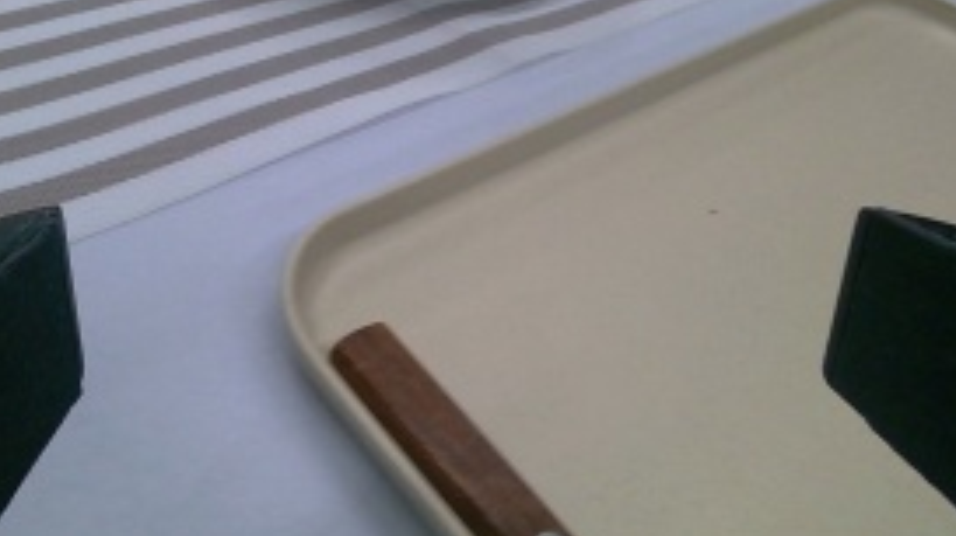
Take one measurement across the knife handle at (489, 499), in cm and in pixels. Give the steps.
Real size ≈ 1.4 cm
Edges: (463, 522), (516, 476)
Size in the image = √((516 - 463)² + (522 - 476)²) = 70 px
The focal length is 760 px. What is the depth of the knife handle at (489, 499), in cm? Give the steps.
Depth = focal length × real size / size in the image = 760 × 1.4 / 70 = 15.2 cm
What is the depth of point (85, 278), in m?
0.191
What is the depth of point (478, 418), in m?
0.177
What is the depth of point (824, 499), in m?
0.175
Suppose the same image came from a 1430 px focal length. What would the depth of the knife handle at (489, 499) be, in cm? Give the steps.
Depth = focal length × real size / size in the image = 1430 × 1.4 / 70 = 28.6 cm
